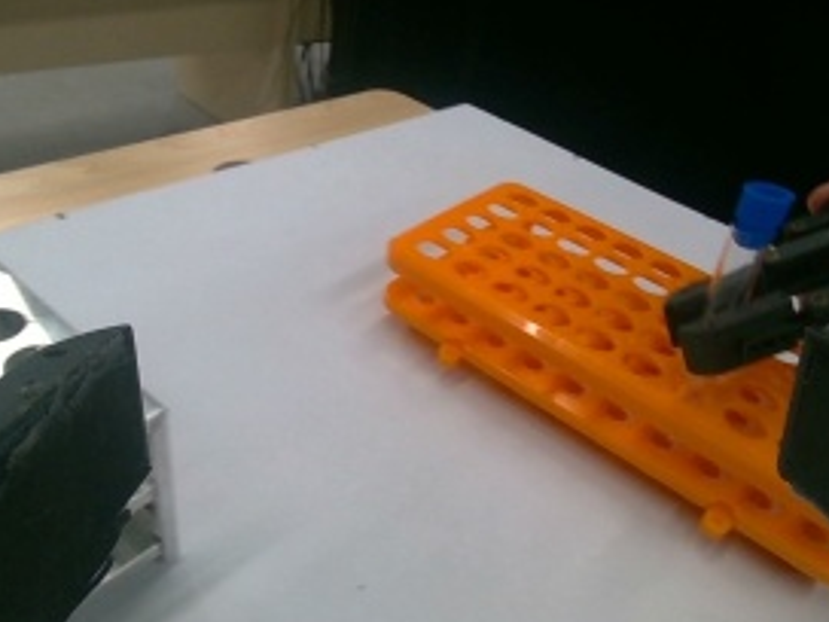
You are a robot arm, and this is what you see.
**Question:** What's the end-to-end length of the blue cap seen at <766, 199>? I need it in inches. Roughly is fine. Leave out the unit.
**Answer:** 1

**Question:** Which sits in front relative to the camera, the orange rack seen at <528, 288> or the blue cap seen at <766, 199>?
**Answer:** blue cap

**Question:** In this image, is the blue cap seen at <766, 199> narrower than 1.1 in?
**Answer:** yes

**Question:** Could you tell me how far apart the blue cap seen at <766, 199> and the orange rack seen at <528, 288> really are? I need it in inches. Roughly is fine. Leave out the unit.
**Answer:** 4

